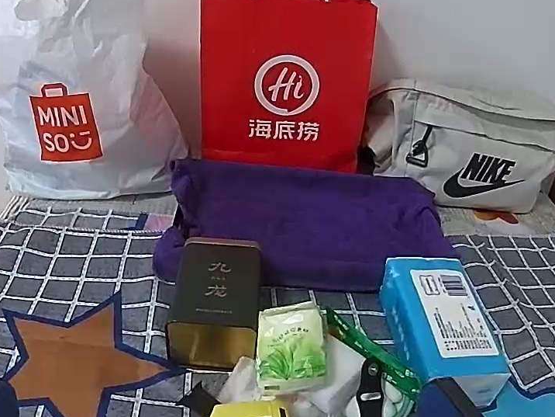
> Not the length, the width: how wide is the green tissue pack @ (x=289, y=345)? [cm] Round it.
6 cm
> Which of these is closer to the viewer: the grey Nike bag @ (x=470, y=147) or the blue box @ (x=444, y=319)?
The blue box
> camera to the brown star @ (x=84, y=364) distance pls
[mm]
422 mm
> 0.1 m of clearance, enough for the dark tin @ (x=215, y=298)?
Yep
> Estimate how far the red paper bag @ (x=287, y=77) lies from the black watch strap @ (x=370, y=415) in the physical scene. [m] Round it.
0.42 m
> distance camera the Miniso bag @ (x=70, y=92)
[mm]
514 mm
